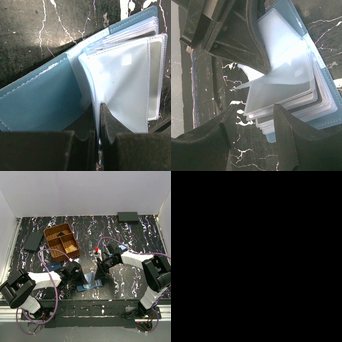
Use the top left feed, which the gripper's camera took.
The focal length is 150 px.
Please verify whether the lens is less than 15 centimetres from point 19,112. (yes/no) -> Yes
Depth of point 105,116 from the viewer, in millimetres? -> 103
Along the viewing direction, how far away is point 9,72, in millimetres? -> 101
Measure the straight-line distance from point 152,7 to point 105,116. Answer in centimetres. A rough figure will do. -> 11
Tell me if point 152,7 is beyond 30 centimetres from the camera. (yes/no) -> No
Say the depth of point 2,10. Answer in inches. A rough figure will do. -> 3
